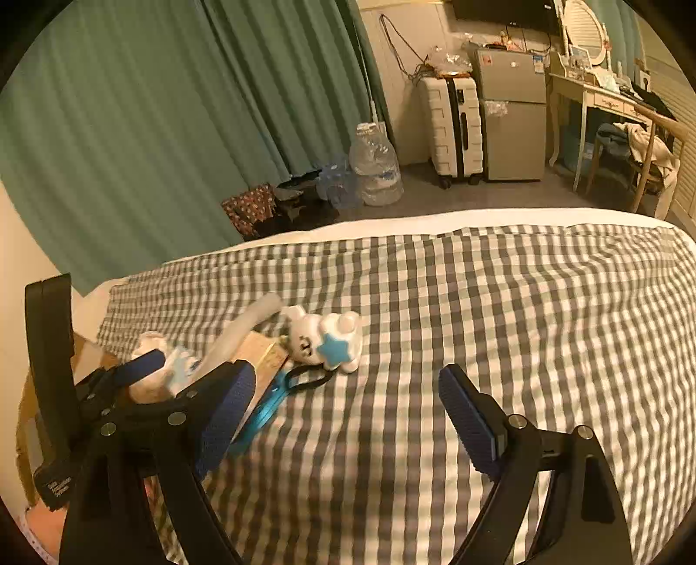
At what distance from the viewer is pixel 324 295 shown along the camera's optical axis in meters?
0.267

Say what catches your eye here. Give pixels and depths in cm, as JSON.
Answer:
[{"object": "blue star", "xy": [326, 339], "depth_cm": 20.0}]

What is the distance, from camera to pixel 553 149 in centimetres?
115.7

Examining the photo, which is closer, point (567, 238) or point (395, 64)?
point (567, 238)

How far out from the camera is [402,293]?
0.239 m

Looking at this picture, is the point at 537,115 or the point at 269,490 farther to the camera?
the point at 537,115

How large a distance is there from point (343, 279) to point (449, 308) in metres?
0.108

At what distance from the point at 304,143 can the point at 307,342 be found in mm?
1831

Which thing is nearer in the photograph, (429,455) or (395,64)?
(429,455)

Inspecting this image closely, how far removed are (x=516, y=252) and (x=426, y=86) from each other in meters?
1.197

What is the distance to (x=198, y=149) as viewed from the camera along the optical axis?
110.2 cm

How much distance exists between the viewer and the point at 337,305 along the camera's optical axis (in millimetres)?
255

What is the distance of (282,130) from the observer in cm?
156.5

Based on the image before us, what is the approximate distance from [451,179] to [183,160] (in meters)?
1.383

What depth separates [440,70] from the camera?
2.925ft

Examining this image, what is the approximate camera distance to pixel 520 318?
18.6 centimetres

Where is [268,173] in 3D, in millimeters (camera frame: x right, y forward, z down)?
(-565, 1707, -833)

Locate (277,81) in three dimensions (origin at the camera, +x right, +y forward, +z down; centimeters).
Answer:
(-46.3, 130.2, -136.5)
